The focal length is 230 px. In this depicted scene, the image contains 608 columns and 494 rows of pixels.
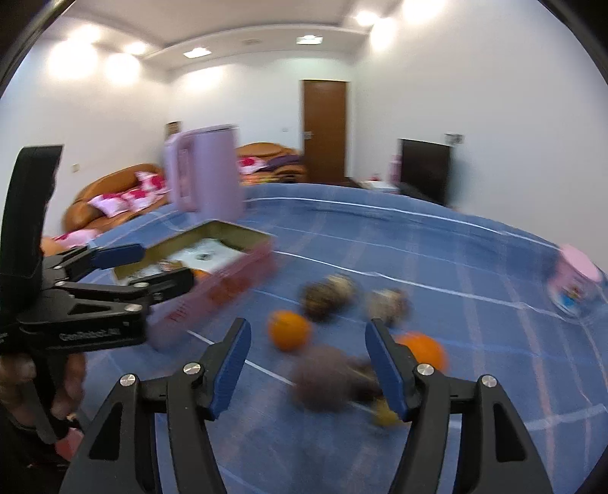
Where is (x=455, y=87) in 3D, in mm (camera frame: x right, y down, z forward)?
(1085, -1269, 1077)

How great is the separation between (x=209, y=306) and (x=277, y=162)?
3503 millimetres

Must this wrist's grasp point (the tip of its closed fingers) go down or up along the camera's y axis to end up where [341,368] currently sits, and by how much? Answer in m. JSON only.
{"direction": "down", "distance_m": 0.033}

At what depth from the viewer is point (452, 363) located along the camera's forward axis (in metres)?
0.17

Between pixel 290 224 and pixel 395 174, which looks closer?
pixel 290 224

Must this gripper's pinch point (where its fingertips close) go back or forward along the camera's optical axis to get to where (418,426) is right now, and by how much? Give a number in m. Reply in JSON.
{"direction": "back", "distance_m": 0.082}

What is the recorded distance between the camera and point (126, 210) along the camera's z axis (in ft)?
5.77

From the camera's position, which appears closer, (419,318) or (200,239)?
(419,318)

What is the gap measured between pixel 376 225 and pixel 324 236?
9.8 cm

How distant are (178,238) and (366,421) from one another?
1.134 ft

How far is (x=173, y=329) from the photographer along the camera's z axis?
0.652ft

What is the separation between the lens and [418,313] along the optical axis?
23.8 cm

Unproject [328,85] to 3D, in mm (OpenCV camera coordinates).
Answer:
(396, -3252, 3412)

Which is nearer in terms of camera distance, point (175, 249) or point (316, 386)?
point (316, 386)

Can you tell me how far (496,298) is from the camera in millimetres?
246

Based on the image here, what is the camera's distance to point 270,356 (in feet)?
0.64

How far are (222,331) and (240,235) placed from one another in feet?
0.57

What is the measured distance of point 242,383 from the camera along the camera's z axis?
16.9 centimetres

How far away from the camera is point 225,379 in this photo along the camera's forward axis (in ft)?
0.24

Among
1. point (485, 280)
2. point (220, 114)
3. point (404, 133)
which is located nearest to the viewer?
point (485, 280)

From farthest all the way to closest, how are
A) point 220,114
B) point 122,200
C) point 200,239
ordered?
point 220,114 → point 122,200 → point 200,239

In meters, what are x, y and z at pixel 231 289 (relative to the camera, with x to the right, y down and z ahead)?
(-0.085, 0.032, 0.256)

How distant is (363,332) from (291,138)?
4.33 metres

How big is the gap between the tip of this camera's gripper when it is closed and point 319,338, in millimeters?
95

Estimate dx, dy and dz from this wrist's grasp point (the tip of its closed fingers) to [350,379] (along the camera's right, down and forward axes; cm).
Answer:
(2.7, 4.1, 0.9)

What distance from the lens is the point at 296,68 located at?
10.477 feet

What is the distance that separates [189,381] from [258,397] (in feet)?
0.39
